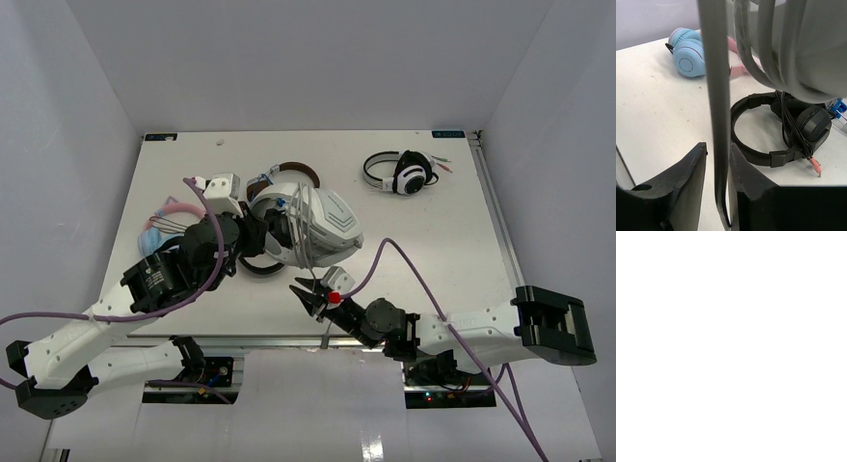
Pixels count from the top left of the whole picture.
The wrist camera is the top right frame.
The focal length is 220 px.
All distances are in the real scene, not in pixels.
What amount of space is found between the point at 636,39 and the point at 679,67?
0.755 ft

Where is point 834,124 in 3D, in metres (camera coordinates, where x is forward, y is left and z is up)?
(0.455, -0.210, -0.018)

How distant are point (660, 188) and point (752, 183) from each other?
3.3cm

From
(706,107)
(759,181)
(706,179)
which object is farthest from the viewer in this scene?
(706,107)

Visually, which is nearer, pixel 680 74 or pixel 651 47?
pixel 680 74

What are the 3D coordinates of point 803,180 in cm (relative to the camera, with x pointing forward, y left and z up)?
(35.9, -11.8, -10.6)

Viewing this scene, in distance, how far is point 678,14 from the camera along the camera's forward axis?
661 millimetres

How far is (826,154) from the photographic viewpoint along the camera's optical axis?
15.76 inches

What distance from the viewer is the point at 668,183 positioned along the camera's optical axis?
0.08m

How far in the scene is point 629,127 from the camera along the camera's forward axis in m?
0.41

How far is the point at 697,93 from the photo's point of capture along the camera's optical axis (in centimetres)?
48.8

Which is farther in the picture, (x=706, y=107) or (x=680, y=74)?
(x=680, y=74)

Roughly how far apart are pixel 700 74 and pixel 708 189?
27.0 cm

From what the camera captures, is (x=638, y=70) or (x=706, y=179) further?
(x=638, y=70)

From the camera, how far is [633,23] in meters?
0.60

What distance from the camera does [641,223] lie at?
49 mm

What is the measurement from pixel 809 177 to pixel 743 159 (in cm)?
29.1

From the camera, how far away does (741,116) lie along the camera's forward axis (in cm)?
44.8

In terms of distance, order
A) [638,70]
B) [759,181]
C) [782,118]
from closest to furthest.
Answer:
[759,181], [782,118], [638,70]

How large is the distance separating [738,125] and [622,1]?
43.3 centimetres

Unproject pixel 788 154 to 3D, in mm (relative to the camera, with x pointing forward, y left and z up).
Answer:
(339, -86, -60)

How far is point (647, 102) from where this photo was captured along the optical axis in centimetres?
45.7

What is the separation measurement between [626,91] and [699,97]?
0.16m
